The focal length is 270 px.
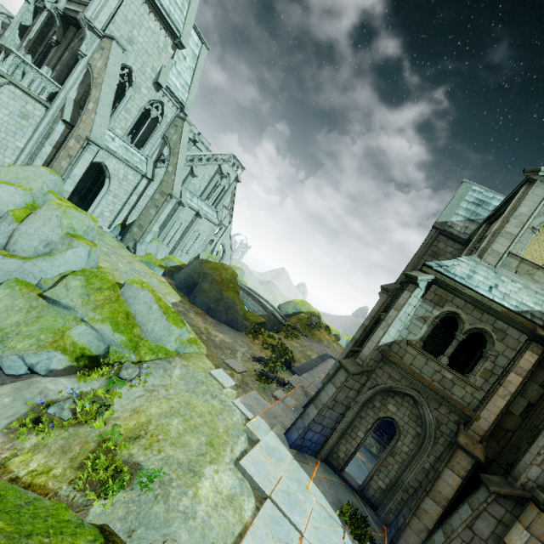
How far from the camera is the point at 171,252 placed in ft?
103

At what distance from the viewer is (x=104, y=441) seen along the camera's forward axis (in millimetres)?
7004

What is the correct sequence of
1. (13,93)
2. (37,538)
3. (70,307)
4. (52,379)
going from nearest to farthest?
(37,538) < (52,379) < (70,307) < (13,93)

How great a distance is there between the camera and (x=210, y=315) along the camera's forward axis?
19500 mm

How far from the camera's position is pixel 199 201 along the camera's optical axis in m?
31.4

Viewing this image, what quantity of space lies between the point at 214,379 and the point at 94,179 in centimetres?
2281

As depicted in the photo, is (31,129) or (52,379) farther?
(31,129)

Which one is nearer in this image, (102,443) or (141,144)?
(102,443)

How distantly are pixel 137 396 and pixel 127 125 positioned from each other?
21.0 meters

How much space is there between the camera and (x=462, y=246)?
62.2 ft

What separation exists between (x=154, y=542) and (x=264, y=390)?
333 inches

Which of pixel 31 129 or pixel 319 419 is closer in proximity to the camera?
pixel 319 419

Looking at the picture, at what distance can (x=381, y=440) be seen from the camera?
16.0 meters

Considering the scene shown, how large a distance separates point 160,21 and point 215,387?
2438 cm

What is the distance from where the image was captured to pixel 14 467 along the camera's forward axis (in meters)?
6.21

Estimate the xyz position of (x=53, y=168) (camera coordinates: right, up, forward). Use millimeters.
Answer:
(-12925, 6122, 16125)

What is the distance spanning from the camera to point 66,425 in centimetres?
719

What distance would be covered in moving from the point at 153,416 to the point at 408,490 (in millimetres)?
8857

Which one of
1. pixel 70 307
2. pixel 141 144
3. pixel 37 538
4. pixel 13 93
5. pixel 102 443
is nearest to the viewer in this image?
pixel 37 538

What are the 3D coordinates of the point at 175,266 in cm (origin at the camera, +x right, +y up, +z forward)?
(-906, 52, 2555)

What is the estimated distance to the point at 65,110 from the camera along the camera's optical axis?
17.1 m

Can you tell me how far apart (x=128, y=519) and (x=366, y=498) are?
27.3 ft

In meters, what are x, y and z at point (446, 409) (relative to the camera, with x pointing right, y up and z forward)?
(6.02, -4.73, 9.38)
